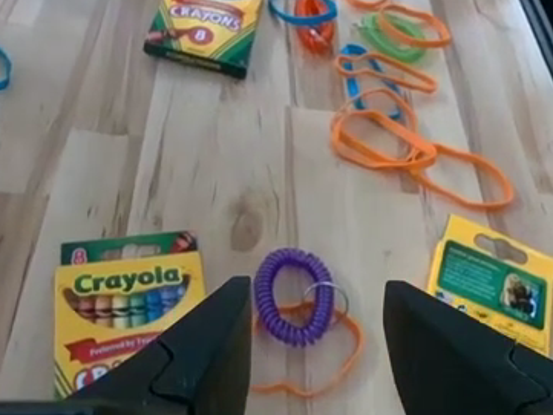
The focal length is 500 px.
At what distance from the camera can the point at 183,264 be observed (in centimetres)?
25.4

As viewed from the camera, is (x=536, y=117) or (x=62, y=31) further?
(x=536, y=117)

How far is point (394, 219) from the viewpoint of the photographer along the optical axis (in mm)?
305

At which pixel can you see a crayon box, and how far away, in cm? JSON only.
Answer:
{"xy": [126, 311], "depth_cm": 23.4}

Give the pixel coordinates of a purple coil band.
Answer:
(294, 276)

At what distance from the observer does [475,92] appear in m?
0.386

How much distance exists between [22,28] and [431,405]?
0.361m

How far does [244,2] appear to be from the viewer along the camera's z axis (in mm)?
372

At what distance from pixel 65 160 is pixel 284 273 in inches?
5.64

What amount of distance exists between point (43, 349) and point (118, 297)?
0.041 metres

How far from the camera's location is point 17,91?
1.013 feet

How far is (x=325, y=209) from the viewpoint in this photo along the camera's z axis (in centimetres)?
30.1

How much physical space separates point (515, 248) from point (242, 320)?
254mm

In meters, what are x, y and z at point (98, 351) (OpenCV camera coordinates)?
(-0.081, 0.065, 0.222)

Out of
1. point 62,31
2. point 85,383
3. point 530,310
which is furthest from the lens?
point 62,31

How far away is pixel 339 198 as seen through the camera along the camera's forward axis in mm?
307

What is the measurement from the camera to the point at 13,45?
1.079ft

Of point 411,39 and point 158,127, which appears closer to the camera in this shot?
point 158,127

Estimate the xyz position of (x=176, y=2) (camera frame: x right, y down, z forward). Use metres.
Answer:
(-0.072, -0.148, 0.360)
